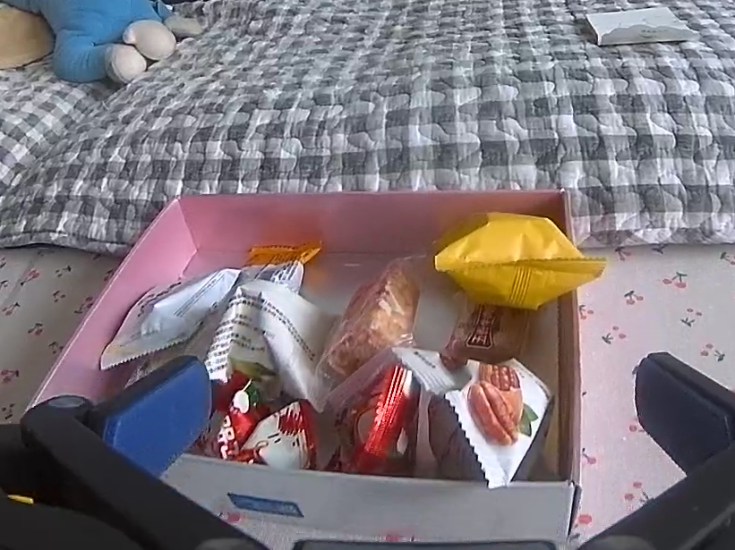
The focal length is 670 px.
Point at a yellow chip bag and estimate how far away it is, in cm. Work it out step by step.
Pixel: (515, 261)
Edge pixels: (437, 250), (602, 272)
Size in the image = √((602 − 437)² + (272 − 250)²) = 166 px
Actual size ≈ 7.5 cm
Depth = focal length × actual size ÷ size in the image = 670 × 7.5 ÷ 166 = 30.3 cm
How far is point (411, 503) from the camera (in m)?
0.234
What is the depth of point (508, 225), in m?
0.300
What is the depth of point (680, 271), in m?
0.374
